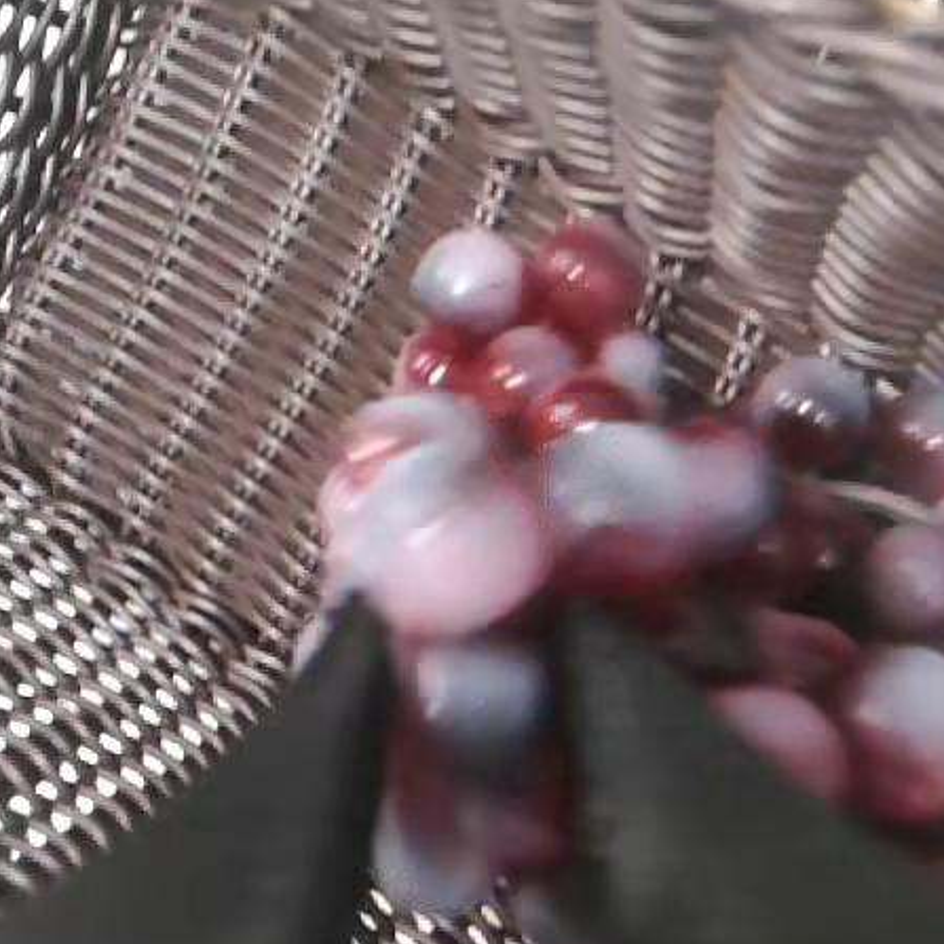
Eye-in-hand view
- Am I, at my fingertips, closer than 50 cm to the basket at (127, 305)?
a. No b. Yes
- b. Yes
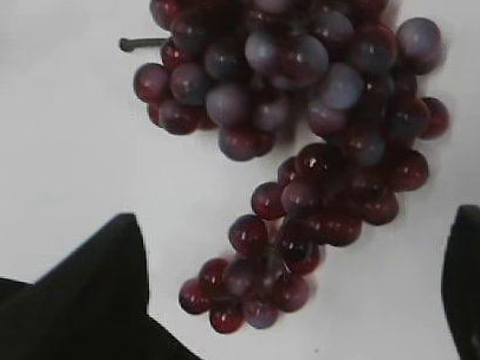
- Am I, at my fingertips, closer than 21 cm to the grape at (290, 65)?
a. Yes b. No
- a. Yes
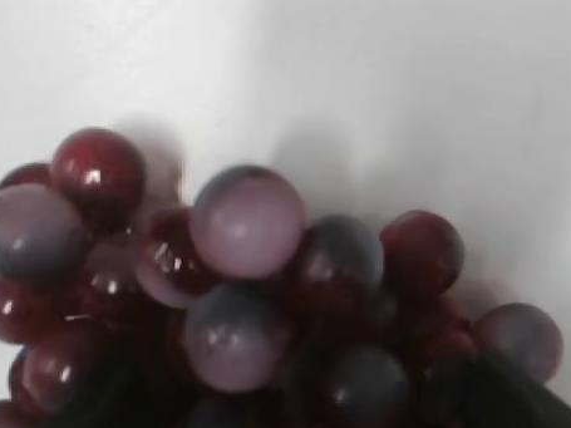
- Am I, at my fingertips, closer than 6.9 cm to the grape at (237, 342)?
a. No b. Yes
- b. Yes
